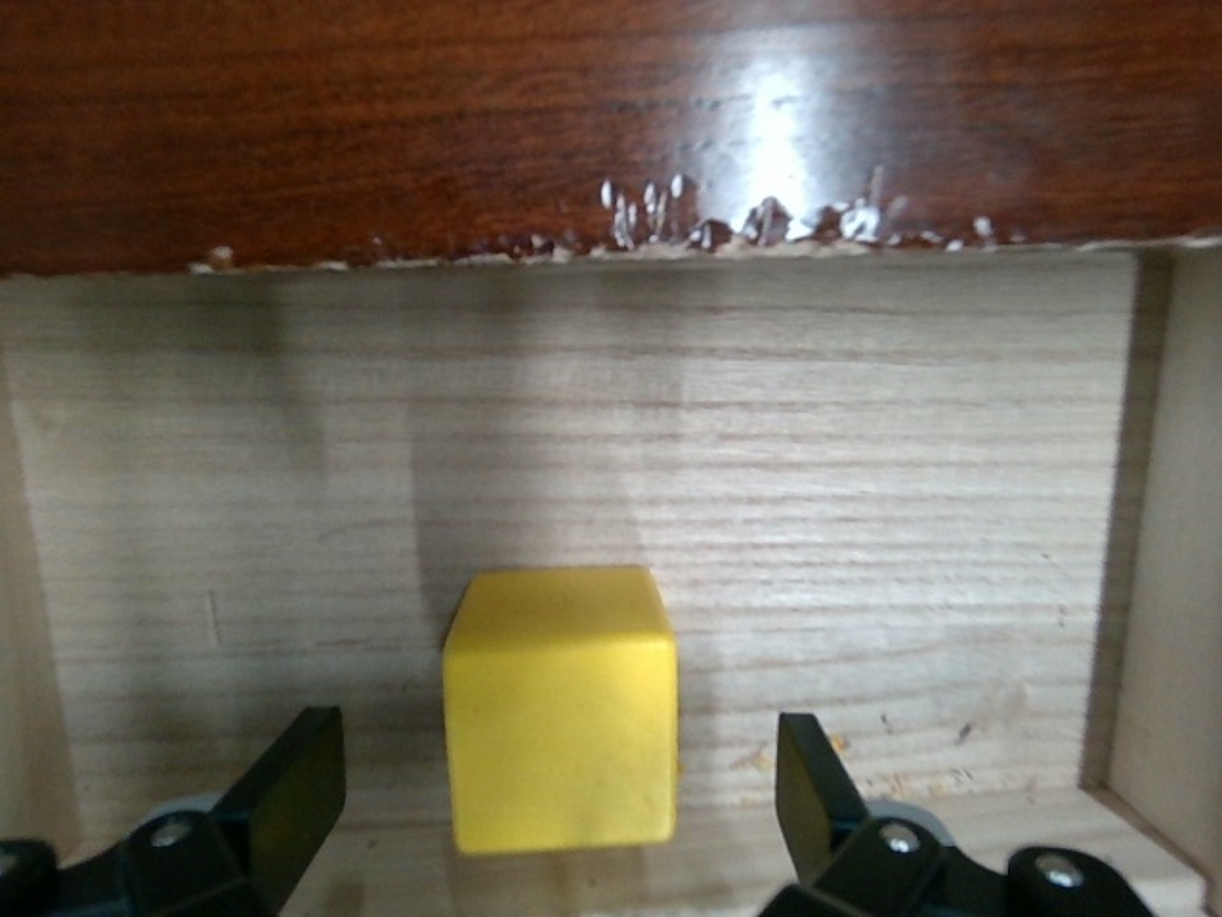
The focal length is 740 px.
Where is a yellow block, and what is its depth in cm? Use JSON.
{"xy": [558, 660], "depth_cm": 15.5}
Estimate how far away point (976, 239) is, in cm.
10.6
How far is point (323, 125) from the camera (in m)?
0.099
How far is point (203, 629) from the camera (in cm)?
19.9
